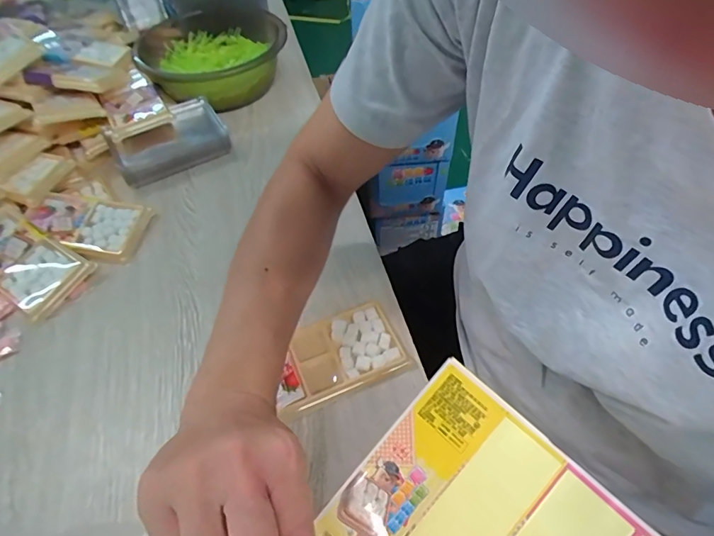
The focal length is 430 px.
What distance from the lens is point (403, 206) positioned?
0.828 m

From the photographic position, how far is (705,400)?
0.630 ft

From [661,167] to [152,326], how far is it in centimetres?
42.1

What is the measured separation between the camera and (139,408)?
38.1cm

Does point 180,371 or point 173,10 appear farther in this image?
point 173,10

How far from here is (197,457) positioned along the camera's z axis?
0.199 metres

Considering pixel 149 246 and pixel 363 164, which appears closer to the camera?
pixel 363 164

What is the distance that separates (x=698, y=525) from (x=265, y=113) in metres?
0.676

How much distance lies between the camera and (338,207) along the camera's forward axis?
37.4cm

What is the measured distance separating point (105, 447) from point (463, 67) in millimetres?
402

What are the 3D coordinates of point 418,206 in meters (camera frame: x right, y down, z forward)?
(0.118, -0.118, 0.833)

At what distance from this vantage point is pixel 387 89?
0.938 ft

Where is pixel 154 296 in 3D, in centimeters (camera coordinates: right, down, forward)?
(-20.9, 3.0, 44.4)

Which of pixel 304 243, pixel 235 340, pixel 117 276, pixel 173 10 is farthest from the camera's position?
pixel 173 10

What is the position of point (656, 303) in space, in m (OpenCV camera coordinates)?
(0.151, 0.018, 0.216)

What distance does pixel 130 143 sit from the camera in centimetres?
55.9

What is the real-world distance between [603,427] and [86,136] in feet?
2.146

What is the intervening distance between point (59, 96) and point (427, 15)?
0.514 m

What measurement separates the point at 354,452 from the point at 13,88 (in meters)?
0.587

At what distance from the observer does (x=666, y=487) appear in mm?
304

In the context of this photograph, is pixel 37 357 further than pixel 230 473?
Yes

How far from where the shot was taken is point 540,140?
0.222 metres

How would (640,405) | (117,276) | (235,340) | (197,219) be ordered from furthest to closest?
1. (197,219)
2. (117,276)
3. (235,340)
4. (640,405)
